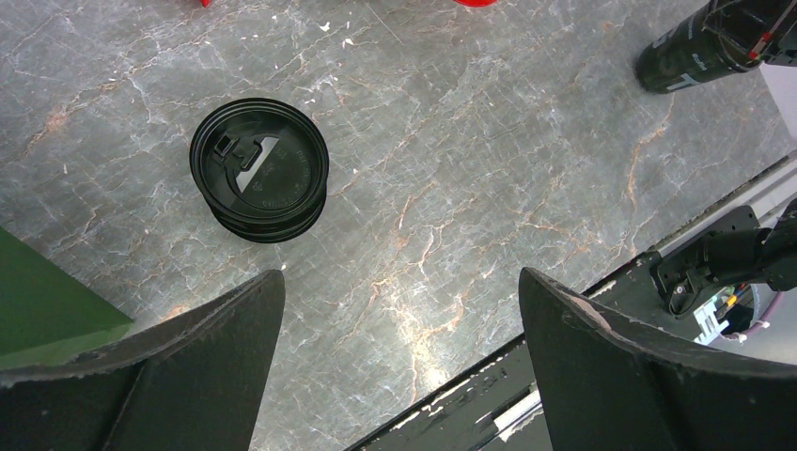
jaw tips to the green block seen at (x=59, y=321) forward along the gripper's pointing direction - 16 millimeters
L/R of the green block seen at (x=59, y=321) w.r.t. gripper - left
